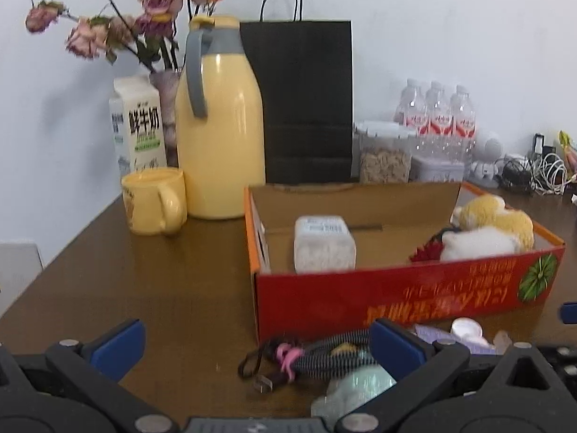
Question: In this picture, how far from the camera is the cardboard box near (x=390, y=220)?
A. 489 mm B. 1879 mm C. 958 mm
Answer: A

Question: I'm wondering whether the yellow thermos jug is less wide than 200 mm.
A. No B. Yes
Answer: B

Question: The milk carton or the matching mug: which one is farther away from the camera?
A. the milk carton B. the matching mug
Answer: A

